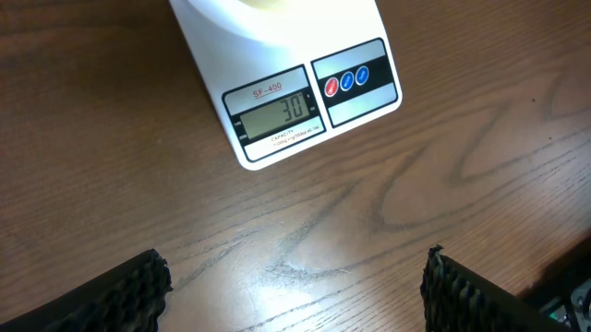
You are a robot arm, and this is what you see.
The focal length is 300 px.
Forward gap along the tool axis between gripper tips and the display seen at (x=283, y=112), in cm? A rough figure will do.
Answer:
The display seen at (x=283, y=112): 15 centimetres.
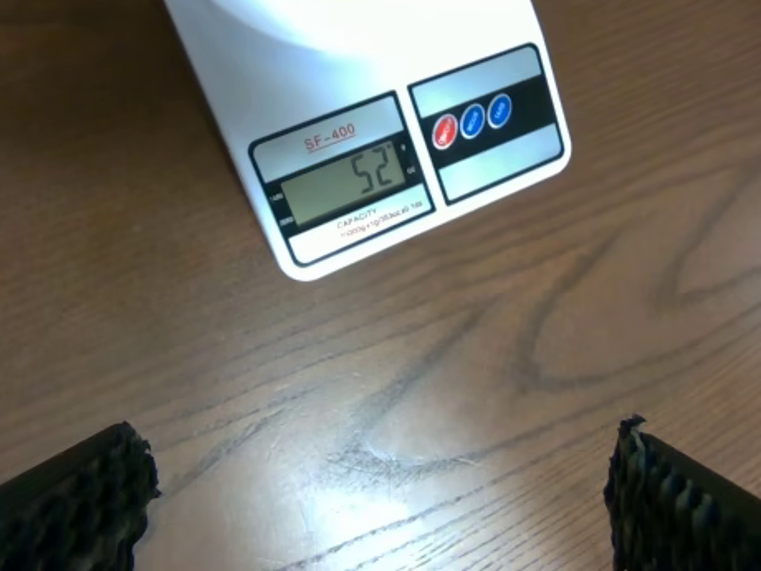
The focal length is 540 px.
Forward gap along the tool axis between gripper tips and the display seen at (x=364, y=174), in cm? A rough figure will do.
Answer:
The display seen at (x=364, y=174): 15 centimetres.
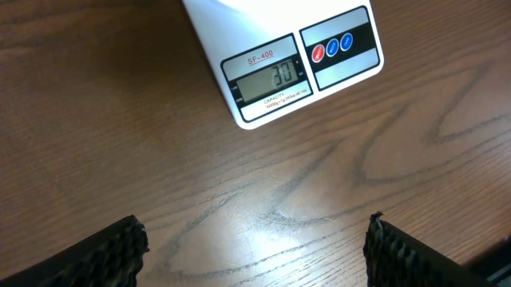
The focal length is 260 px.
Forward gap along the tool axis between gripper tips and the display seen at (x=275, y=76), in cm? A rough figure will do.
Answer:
The display seen at (x=275, y=76): 15 centimetres.
